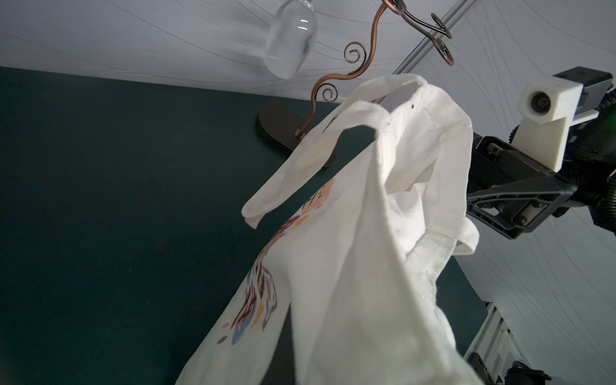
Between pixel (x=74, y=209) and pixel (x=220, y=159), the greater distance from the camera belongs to pixel (x=220, y=159).
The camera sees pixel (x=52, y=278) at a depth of 23.9 cm.
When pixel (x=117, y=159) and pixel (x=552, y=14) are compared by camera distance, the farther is pixel (x=552, y=14).
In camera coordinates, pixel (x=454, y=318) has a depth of 53.8 cm.
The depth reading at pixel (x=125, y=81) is 38.3 cm.
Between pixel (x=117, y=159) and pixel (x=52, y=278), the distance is 15.8 cm.
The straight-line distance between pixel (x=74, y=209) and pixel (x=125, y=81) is 23.3 cm.
